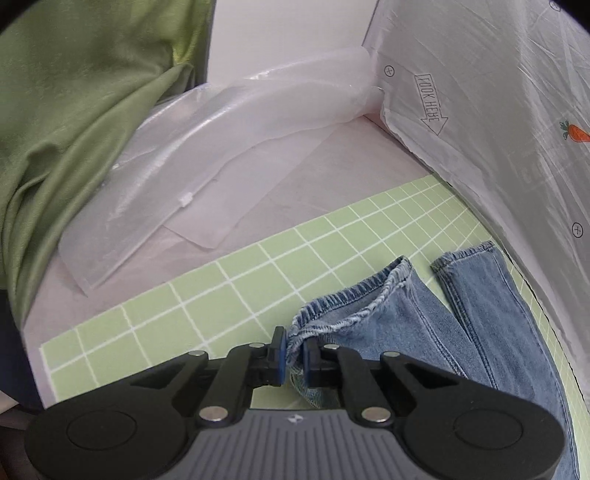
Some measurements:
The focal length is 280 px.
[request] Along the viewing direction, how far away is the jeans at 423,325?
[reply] Around 26.4 cm.
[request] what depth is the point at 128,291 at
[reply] 20.5 cm from the camera.
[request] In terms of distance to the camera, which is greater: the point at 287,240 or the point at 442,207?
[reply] The point at 442,207 is the farther one.
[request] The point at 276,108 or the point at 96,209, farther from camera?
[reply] The point at 276,108 sits farther back.
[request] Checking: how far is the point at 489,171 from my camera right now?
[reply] It's roughly 40.6 cm from the lens.
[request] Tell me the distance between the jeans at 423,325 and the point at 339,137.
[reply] Roughly 37.4 cm in a straight line.
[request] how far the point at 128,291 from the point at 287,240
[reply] Roughly 16.5 cm.
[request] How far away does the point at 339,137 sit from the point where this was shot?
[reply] Close to 47.2 cm.
